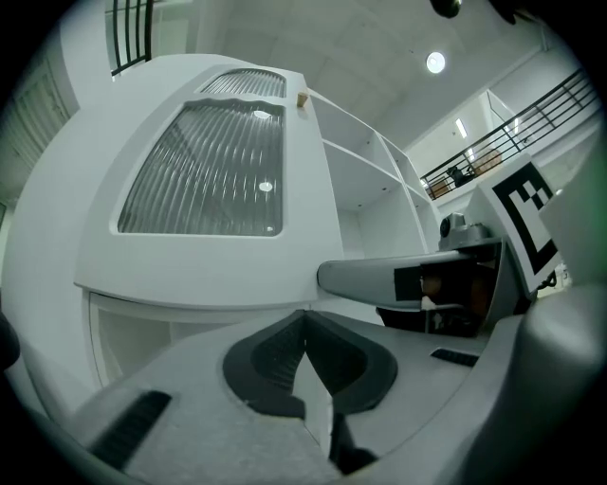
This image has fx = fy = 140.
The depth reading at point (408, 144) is 3096 millimetres.
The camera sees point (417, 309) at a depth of 66 millimetres.
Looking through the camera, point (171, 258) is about 101 millimetres away.
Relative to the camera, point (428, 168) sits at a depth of 3431 millimetres.
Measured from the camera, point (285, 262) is 129 millimetres away.
